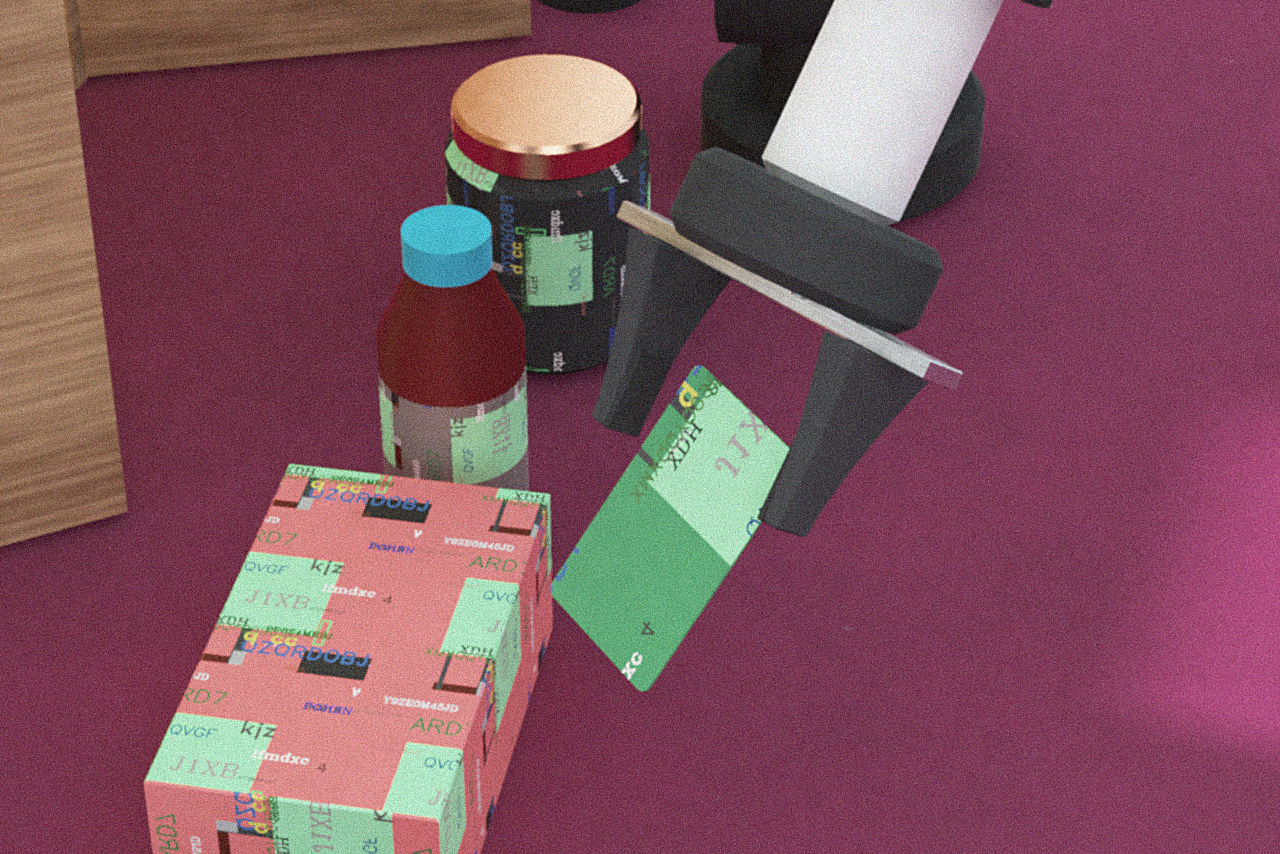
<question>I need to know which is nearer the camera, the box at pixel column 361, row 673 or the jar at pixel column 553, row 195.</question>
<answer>box</answer>
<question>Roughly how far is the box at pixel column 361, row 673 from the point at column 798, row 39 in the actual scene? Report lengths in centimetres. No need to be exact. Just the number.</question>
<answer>40</answer>
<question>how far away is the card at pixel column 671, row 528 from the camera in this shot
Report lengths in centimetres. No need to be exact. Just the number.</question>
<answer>91</answer>
